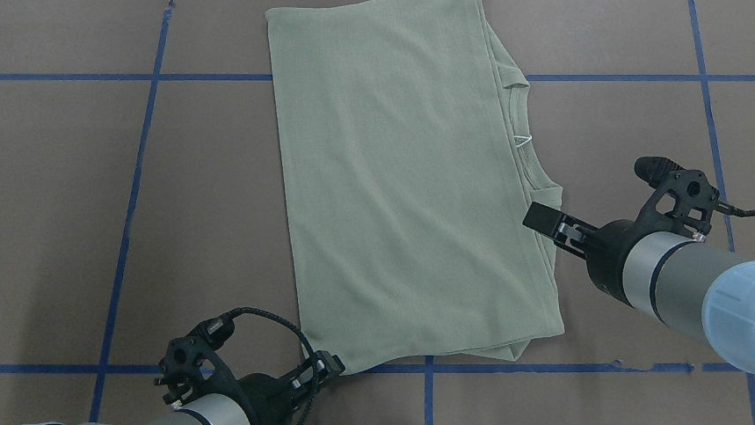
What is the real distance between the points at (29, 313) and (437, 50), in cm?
63.3
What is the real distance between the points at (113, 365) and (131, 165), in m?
0.262
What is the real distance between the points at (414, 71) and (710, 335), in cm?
56.7
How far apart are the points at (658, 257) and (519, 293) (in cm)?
30.3
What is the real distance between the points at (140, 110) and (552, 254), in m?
0.610
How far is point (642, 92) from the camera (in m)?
0.895
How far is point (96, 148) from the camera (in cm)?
85.4
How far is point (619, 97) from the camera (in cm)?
89.3
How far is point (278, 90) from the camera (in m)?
0.882
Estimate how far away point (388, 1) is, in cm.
92.4
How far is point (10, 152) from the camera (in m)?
0.853
